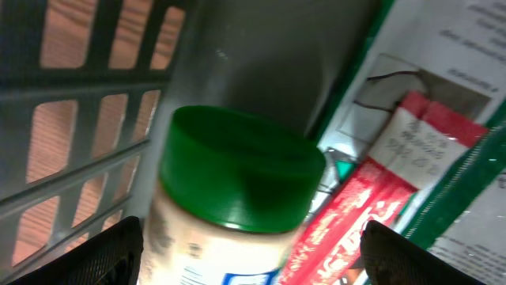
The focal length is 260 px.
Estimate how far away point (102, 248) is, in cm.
7.1
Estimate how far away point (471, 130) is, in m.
0.110
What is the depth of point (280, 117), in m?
0.135
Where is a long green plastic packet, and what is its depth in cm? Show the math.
Pixel: (473, 172)
Edge pixels: (452, 167), (482, 191)
Size in pixels = sqrt((482 - 452)^2 + (191 - 167)^2) = 38 px
True size ≈ 1.9 cm
Distance = focal length * true size / size in pixels = 260 * 1.9 / 38 = 13.0 cm
